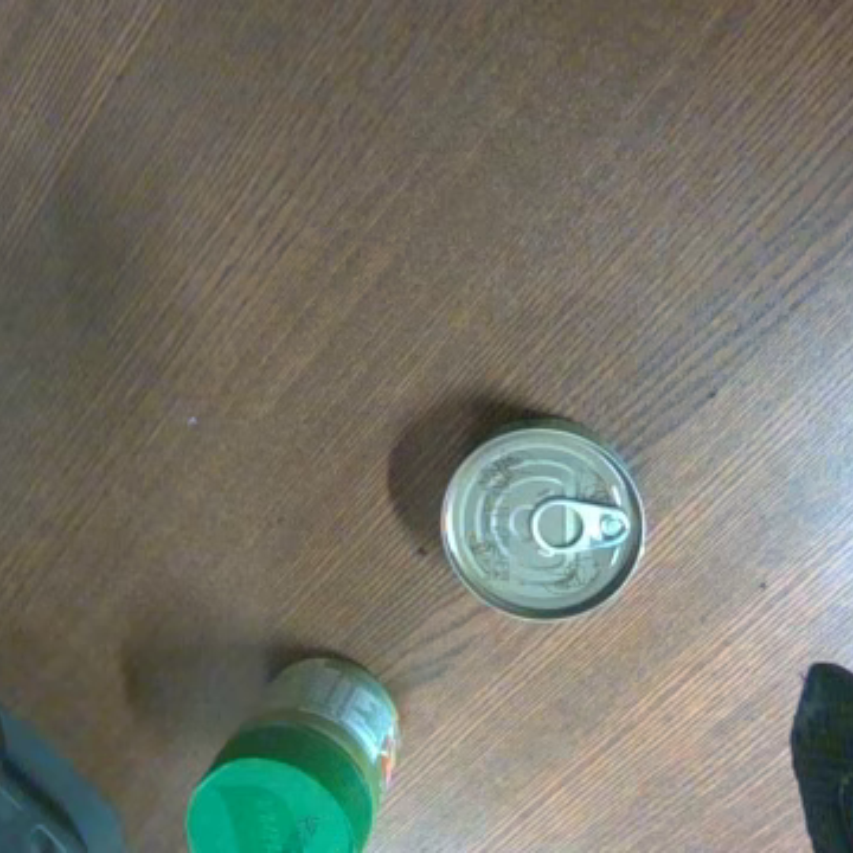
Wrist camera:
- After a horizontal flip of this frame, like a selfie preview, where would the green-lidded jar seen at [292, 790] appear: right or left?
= right
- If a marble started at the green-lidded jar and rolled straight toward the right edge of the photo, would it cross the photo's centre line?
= yes
